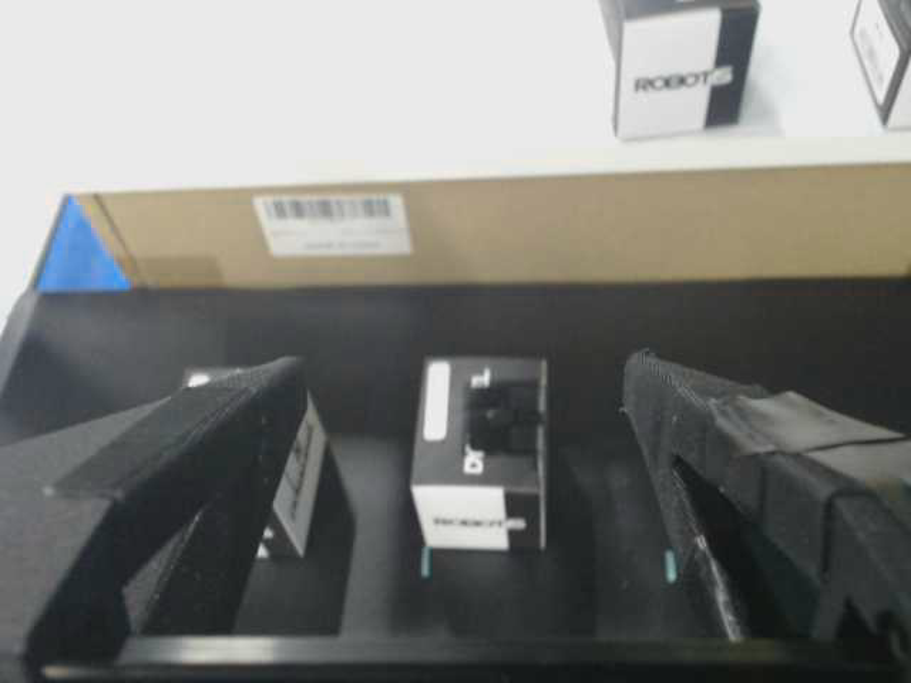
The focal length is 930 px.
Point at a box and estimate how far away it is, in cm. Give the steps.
Position in the image: (681, 53)
Edges: (615, 69), (748, 69)
Apparent size = 748 - 615 = 133 px
Actual size ≈ 4.9 cm
Distance from the camera = focal length · actual size / apparent size = 930 · 4.9 / 133 = 34.3 cm
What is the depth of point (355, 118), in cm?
38.2
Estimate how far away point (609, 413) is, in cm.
40.5
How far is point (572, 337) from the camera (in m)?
0.436
